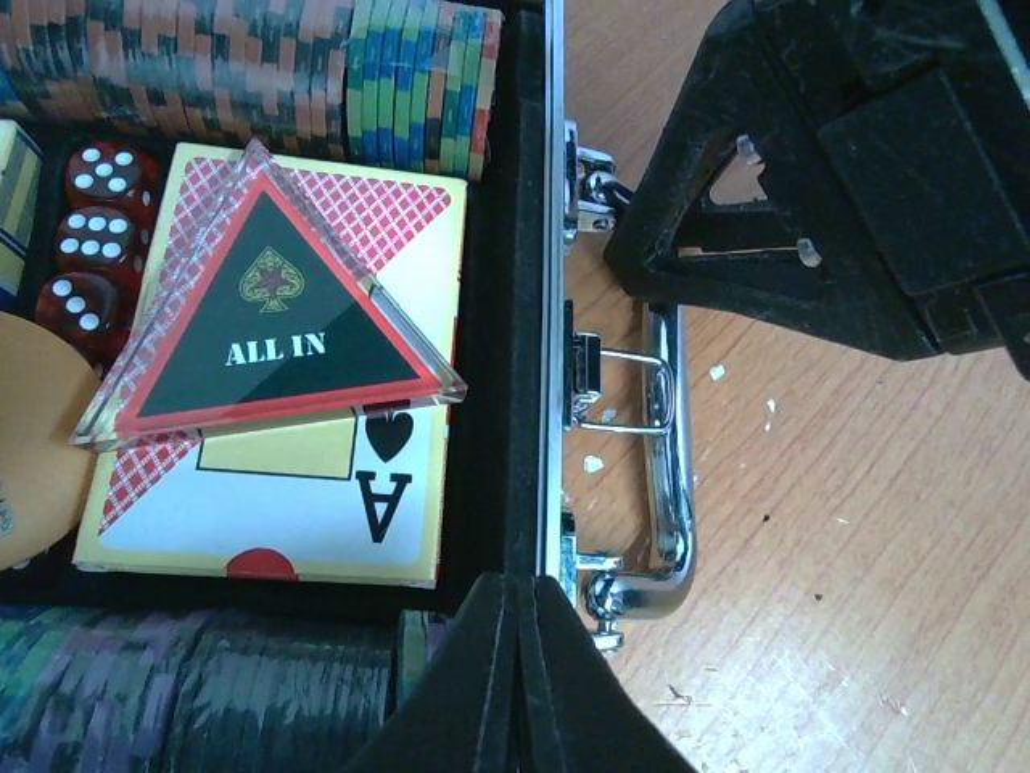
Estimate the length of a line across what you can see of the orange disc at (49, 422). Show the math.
Actual span ~ 4.0 cm
Edge pixels: (49, 332), (49, 548)
Apparent span = 548 - 332 = 216 px
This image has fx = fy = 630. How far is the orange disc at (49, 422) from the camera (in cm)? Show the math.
Distance = focal length * actual span / apparent span = 630 * 4.0 / 216 = 11.7 cm
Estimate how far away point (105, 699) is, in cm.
9.5
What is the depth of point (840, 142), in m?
0.084
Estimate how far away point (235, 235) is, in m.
0.128
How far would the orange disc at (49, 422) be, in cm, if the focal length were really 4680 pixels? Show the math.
Distance = focal length * actual span / apparent span = 4680 * 4.0 / 216 = 86.7 cm
